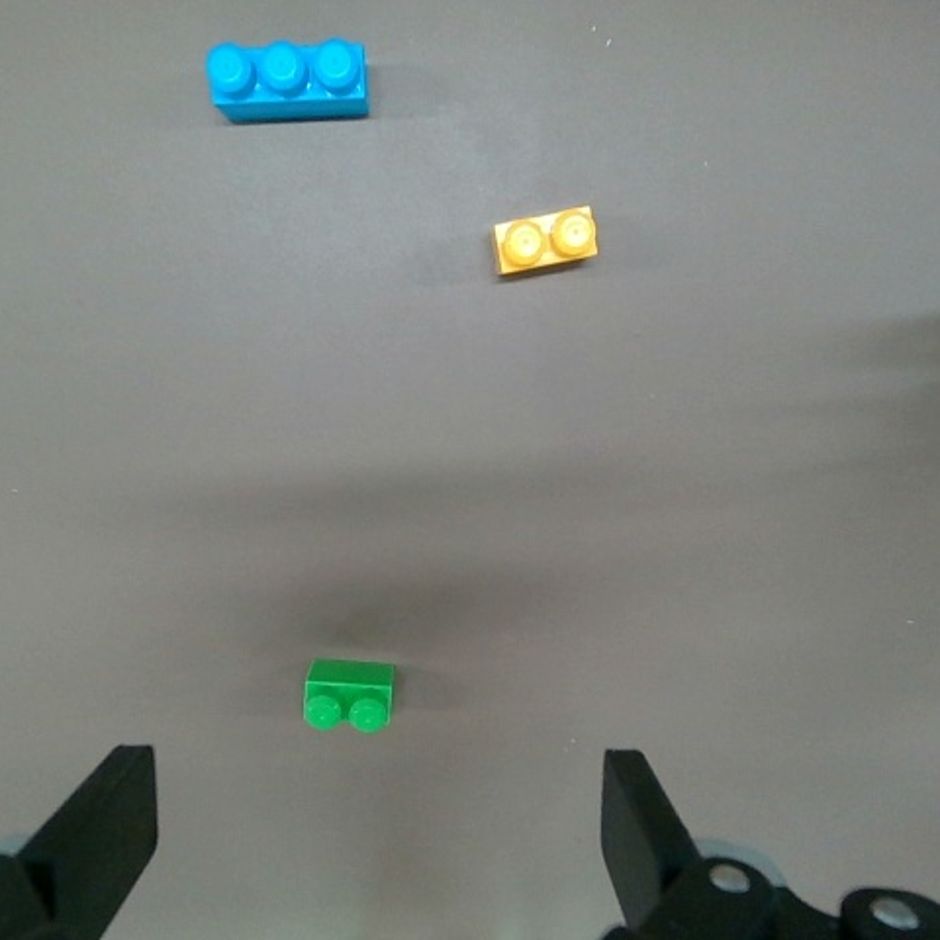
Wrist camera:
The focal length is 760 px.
**With the gripper opened to 2cm, will the glossy yellow block fit between the fingers? Write 1 for yes and 0 for no.**
0

**Camera distance of the glossy yellow block? Reply in plain English.**
Roughly 47.9cm.

**Longest visible extent of the glossy yellow block? Reply in plain English.**
I'd put the glossy yellow block at 6.4cm.

